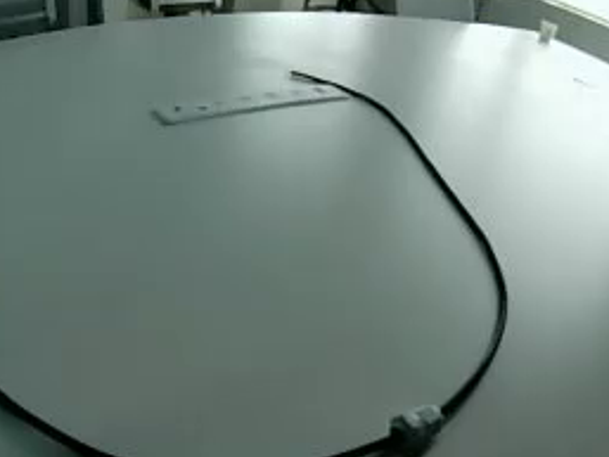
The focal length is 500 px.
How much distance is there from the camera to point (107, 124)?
1.902 ft

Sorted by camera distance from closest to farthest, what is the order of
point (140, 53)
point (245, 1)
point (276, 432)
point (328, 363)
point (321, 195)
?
point (276, 432), point (328, 363), point (321, 195), point (140, 53), point (245, 1)

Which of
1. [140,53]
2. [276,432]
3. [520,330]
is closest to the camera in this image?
[276,432]

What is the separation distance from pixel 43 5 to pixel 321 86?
0.77 metres

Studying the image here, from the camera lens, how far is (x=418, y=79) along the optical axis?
901 millimetres

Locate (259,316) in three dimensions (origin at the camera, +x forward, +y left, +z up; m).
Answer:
(0.350, 0.032, -0.061)

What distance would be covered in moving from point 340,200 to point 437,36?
40.72 inches

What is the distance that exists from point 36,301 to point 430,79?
804mm

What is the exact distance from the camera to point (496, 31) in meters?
1.67

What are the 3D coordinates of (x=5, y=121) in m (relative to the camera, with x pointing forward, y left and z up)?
(0.567, 0.396, 0.143)

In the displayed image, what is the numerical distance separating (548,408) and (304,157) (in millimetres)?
372

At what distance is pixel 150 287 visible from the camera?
36.0 centimetres

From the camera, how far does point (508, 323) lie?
370mm

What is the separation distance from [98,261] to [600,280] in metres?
0.46

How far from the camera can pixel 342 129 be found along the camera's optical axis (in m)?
0.64

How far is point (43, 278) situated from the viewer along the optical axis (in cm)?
34.9

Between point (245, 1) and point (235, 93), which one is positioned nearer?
point (235, 93)

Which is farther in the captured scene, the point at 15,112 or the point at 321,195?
the point at 15,112

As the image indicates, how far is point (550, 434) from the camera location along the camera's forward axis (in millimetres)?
282

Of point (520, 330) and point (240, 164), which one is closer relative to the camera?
point (520, 330)

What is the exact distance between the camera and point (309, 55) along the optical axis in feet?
3.07

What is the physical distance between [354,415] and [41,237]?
295mm

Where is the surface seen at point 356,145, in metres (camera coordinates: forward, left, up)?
(0.606, -0.062, 0.102)
